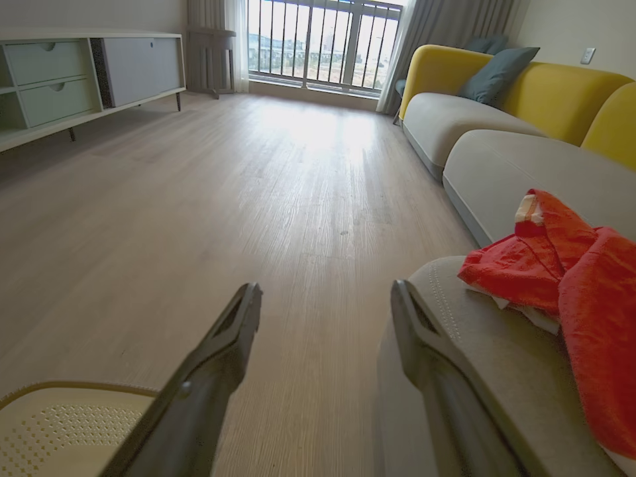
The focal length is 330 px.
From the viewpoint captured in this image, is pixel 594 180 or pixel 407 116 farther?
pixel 407 116

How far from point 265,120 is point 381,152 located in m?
0.973

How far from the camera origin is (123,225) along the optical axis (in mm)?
1105

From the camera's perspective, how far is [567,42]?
2.161m

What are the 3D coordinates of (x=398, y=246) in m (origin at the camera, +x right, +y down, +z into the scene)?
(0.290, 0.031, 1.177)

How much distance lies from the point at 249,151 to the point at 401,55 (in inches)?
91.96

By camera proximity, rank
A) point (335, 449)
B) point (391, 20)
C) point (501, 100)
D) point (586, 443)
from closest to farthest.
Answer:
point (586, 443) → point (335, 449) → point (501, 100) → point (391, 20)

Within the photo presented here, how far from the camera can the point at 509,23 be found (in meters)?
3.035

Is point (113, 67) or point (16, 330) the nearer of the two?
point (16, 330)

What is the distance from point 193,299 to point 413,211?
1.000 meters

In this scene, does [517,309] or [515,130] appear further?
[515,130]

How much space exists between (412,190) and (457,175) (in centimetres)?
26.2

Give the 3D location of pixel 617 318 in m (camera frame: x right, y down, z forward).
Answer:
(0.257, 0.069, 0.272)

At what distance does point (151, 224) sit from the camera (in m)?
1.132

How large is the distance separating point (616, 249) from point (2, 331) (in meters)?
1.072

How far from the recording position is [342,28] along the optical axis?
3501 millimetres

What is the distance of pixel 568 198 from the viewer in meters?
0.792

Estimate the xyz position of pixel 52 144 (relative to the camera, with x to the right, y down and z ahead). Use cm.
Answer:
(-137.5, -48.7, 168.1)

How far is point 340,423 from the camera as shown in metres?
0.613

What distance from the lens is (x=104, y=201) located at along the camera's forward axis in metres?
1.234

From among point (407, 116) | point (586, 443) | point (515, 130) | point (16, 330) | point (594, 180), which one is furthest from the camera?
point (407, 116)

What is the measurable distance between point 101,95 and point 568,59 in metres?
2.855

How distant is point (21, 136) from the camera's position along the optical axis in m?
1.225
